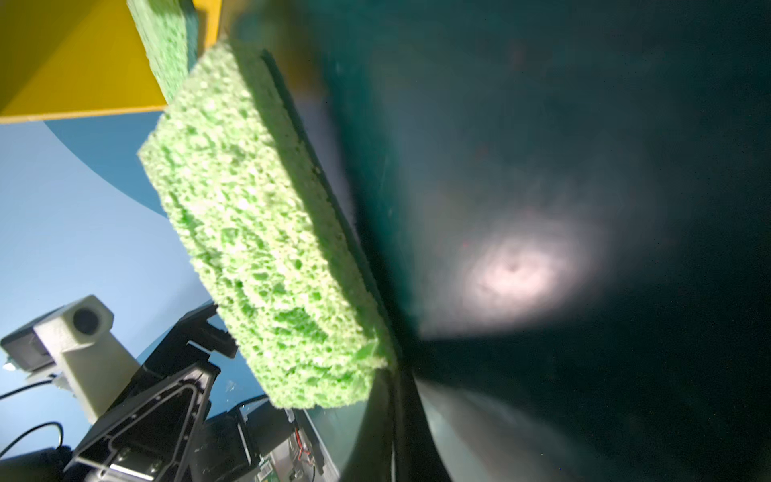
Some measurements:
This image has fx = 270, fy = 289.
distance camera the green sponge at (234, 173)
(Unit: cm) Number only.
8.4
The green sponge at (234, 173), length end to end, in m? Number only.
0.112
